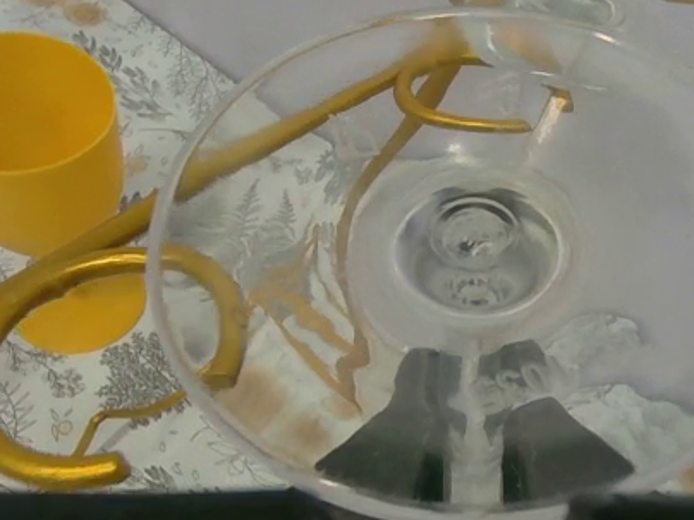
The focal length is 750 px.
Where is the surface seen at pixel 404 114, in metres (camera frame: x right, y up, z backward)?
(0.012, 0.029, -0.149)

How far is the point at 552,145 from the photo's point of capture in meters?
0.145

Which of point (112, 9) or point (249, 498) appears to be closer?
point (249, 498)

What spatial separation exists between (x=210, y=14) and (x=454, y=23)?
47.1 centimetres

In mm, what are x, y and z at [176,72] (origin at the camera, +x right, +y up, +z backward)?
(-128, 144, -604)

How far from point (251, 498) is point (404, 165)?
11.8 cm

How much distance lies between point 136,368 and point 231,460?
8.0 centimetres

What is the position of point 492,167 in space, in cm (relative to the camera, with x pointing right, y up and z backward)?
(2.9, 1.9, -14.7)

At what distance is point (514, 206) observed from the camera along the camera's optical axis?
144 mm

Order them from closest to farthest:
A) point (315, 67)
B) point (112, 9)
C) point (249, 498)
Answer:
1. point (249, 498)
2. point (315, 67)
3. point (112, 9)

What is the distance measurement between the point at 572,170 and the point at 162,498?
0.402 ft

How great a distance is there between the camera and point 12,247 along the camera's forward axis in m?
0.380

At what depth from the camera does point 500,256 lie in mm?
142

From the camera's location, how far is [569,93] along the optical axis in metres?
0.142

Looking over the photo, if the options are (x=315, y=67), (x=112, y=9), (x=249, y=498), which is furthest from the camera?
(x=112, y=9)

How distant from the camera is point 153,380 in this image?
0.459 m

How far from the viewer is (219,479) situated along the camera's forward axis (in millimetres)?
430

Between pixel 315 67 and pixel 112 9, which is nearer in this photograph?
pixel 315 67

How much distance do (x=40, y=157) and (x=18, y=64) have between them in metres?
0.052

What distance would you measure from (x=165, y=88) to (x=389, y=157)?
480mm

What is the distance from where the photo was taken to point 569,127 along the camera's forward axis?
143 millimetres

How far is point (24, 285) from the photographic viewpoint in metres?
0.109
